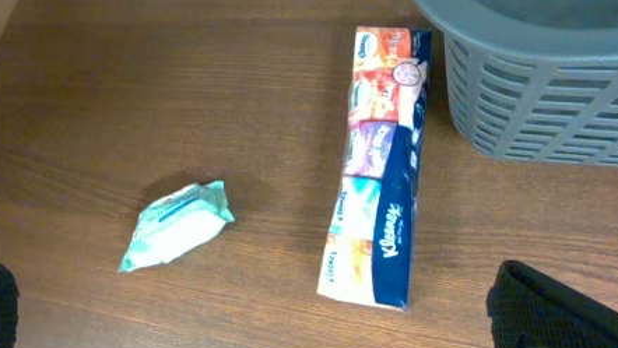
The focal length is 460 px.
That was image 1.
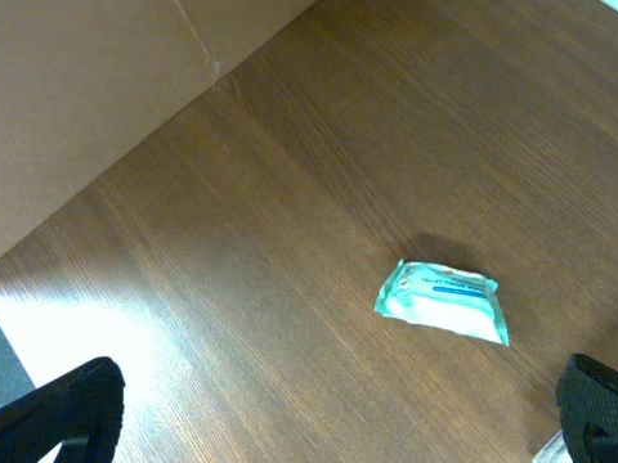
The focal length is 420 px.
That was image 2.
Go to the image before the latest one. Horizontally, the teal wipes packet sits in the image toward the left.
